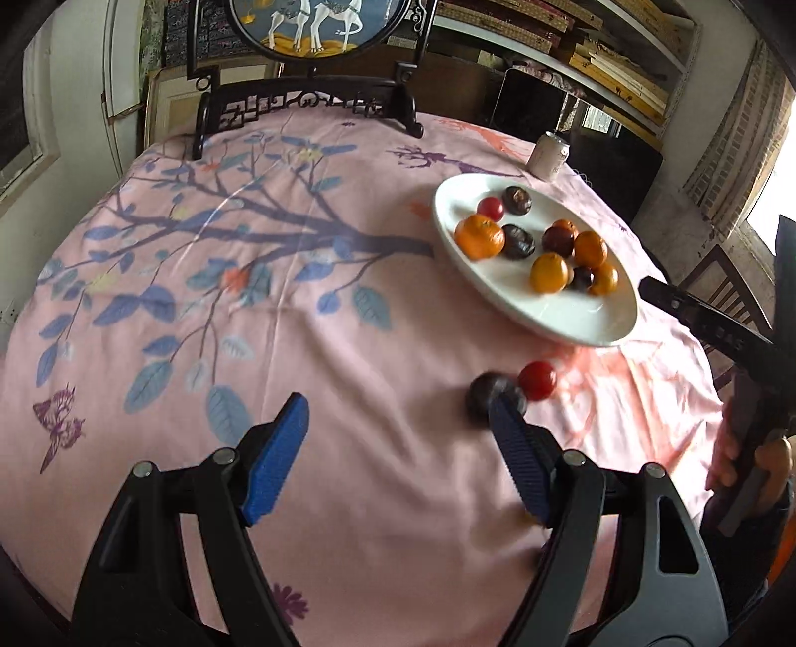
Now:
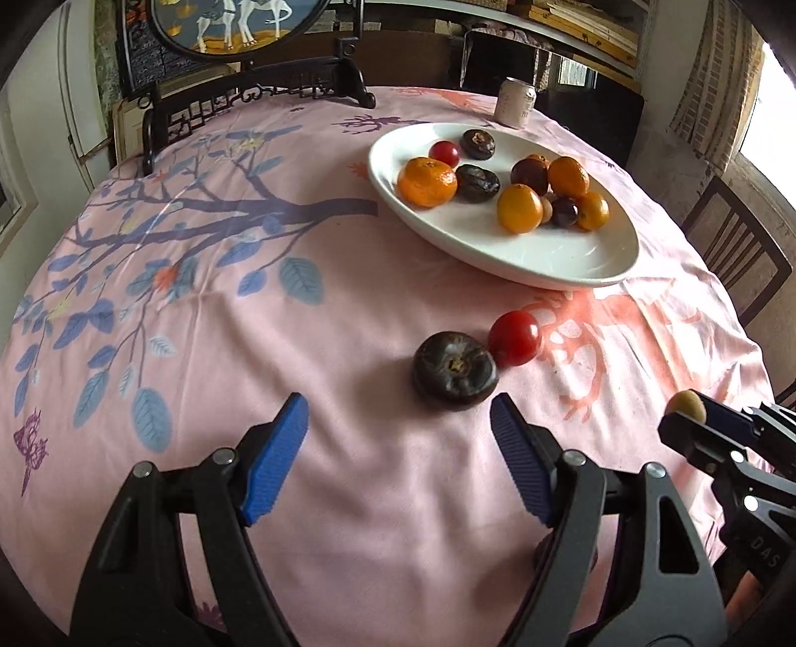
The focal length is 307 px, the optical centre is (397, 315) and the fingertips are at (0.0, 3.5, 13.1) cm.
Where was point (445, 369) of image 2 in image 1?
[491, 400]
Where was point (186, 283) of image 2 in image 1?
[260, 290]
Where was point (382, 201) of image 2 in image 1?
[441, 247]
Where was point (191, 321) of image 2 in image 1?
[269, 330]
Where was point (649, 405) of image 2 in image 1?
[627, 444]
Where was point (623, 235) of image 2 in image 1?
[626, 303]
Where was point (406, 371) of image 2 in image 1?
[461, 398]
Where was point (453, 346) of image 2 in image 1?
[499, 383]
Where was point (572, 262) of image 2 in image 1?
[584, 323]
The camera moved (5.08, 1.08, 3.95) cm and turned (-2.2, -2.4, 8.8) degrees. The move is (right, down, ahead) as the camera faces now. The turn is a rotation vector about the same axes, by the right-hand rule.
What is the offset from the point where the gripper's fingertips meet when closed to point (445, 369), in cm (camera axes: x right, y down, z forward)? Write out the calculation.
Match in image 1: (491, 400)
Lens distortion: too large to triangulate
Depth by eye: about 13.5 cm
Right of the camera = (x - centre x) * depth / focal length = (445 - 397) * 13.5 / 307 = 2.1 cm
Down from the camera = (y - centre y) * depth / focal length = (369 - 315) * 13.5 / 307 = 2.4 cm
From the fingertips = (right, down, depth) - fingertips = (2.1, 2.4, 13.5) - (0.0, 3.5, 13.1) = (2.1, -1.1, 0.4) cm
Is that point where the fingertips would close? maybe
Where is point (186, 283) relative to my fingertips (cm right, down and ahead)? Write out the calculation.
Match in image 1: (260, 290)
Lens distortion: too large to triangulate
Depth by eye: about 17.5 cm
Right of the camera: about -14.7 cm
Down from the camera: about -2.2 cm
From the fingertips = (right, down, depth) - fingertips = (-14.7, -2.2, 17.5) - (0.0, 3.5, 13.1) = (-14.7, -5.7, 4.4) cm
Is that point where the fingertips would close? no
